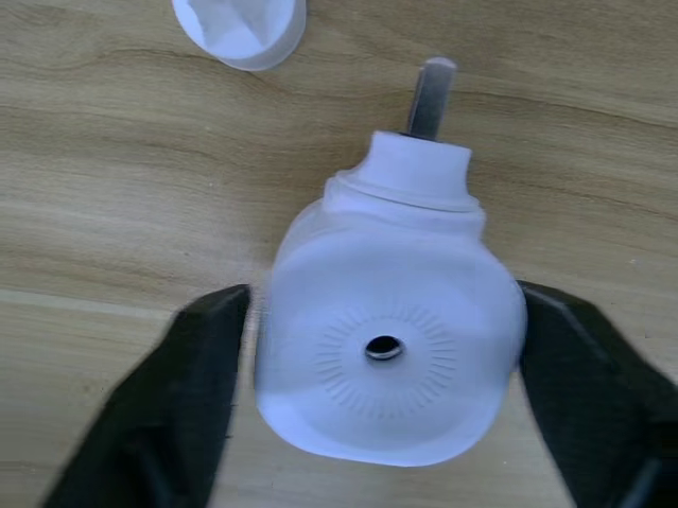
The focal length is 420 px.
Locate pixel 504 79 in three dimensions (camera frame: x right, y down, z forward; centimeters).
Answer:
(4.1, -4.3, 10.2)

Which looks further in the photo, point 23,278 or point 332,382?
point 23,278

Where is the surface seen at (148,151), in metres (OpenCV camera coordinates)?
(-0.050, -0.027, 0.109)

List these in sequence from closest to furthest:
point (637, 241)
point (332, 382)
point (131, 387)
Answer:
point (131, 387)
point (332, 382)
point (637, 241)

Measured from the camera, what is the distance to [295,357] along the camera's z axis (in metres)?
0.09

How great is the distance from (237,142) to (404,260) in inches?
2.24

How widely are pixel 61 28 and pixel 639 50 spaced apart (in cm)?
14.0

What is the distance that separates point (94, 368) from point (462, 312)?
4.65 inches

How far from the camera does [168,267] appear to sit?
0.12 meters

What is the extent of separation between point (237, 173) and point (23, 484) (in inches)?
5.67

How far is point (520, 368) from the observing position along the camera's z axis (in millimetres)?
93

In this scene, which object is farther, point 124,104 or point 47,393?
point 47,393

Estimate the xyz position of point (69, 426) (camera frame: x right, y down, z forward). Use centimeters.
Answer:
(-9.3, 6.0, 14.3)

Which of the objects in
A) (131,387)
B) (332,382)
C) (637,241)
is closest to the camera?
(131,387)

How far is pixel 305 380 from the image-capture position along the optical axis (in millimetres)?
87

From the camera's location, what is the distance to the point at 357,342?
85 mm

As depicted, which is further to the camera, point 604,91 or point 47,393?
point 47,393

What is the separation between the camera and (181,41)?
0.331 ft

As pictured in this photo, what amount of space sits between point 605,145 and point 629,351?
6.4 cm

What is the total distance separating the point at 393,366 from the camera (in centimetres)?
8.7

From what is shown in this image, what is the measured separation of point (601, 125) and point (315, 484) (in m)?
0.15

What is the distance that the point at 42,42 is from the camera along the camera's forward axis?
0.10m

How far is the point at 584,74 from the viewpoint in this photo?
0.10 meters
